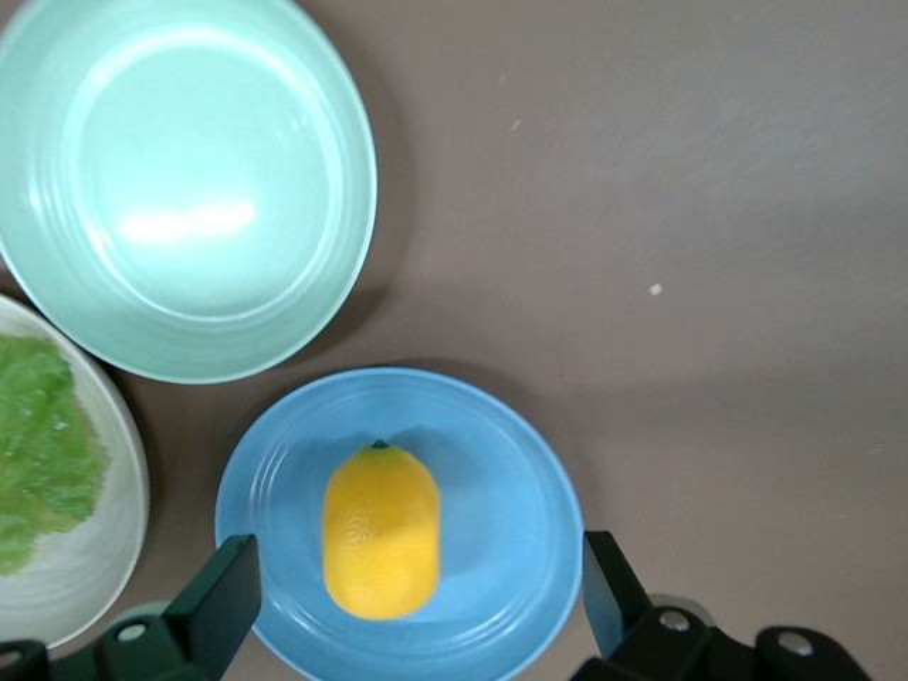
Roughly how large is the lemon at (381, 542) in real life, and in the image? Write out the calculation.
True size ≈ 8.3 cm
Opposite edges: (381, 441), (381, 619)
Size in the image = 619 - 441 = 178 px
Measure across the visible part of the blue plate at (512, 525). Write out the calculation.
True size ≈ 19.1 cm
Opposite edges: (216, 524), (582, 524)
Size in the image = 582 - 216 = 366 px
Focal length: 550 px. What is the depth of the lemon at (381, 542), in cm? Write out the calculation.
Depth = focal length * true size / size in the image = 550 * 8.3 / 178 = 25.6 cm
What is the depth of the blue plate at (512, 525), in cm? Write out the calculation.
Depth = focal length * true size / size in the image = 550 * 19.1 / 366 = 28.7 cm
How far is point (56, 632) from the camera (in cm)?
30.7
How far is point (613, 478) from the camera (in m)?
0.298
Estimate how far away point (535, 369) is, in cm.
29.0
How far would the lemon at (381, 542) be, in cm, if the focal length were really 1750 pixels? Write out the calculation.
Depth = focal length * true size / size in the image = 1750 * 8.3 / 178 = 81.6 cm
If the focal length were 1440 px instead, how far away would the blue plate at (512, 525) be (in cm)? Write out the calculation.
Depth = focal length * true size / size in the image = 1440 * 19.1 / 366 = 75.1 cm
